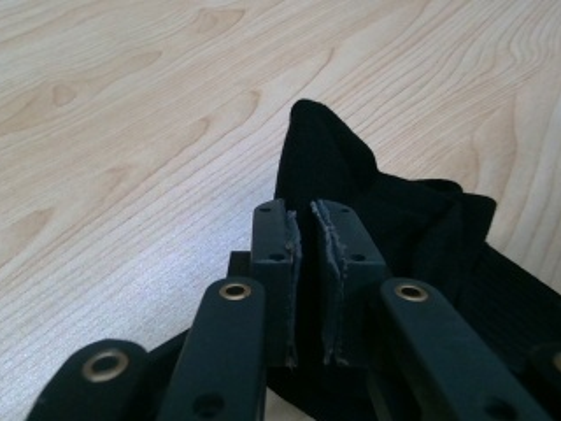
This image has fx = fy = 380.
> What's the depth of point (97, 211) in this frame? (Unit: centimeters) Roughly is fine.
Roughly 15 cm.
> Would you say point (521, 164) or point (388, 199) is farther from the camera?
Point (521, 164) is farther.
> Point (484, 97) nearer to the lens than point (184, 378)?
no
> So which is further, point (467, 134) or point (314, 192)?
I think point (467, 134).
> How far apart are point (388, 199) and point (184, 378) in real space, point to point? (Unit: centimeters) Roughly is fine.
About 10 cm, straight-line.
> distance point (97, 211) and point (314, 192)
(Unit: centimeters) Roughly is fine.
Roughly 10 cm in a straight line.
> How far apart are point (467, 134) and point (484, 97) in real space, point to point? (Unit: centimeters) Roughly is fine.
Just about 4 cm.
